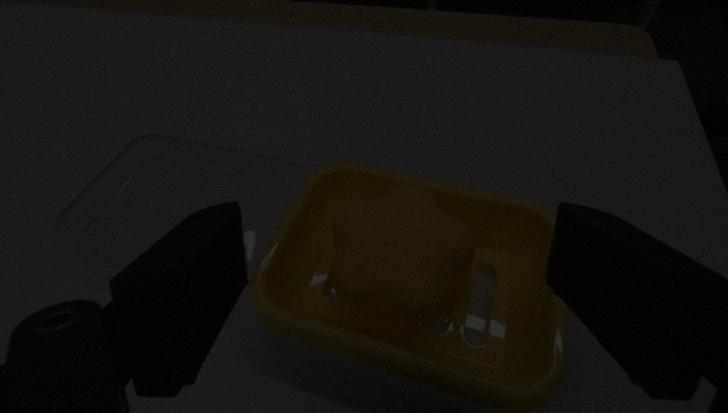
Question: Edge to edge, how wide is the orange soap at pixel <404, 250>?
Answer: 60 mm

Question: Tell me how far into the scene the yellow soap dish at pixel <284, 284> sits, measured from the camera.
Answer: 173 mm

